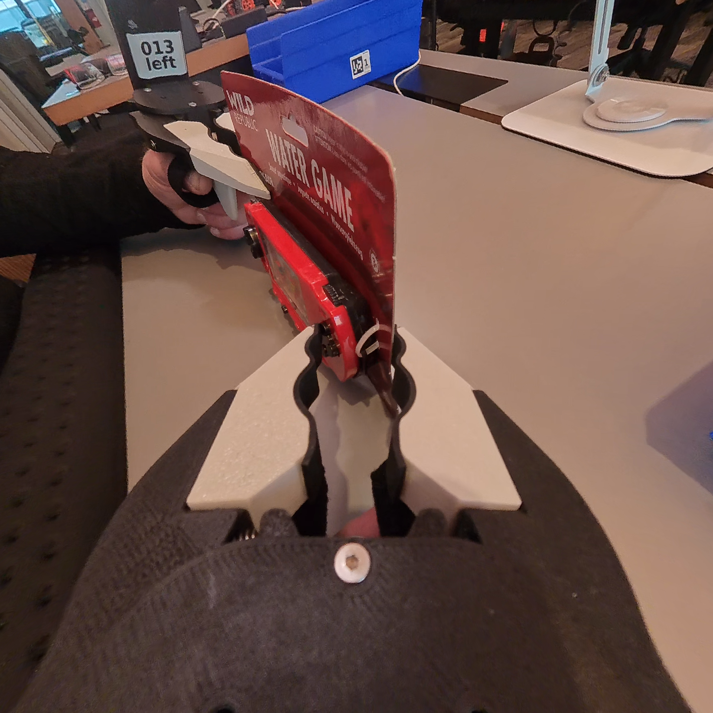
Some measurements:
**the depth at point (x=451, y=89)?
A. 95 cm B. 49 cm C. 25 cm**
B. 49 cm

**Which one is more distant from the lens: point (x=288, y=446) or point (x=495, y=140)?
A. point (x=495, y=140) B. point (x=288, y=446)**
A. point (x=495, y=140)

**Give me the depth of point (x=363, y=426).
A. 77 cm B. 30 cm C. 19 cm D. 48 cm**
C. 19 cm

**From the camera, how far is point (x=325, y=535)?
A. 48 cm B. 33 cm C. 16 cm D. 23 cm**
C. 16 cm

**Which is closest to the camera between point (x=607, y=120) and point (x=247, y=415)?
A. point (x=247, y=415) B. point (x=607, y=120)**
A. point (x=247, y=415)

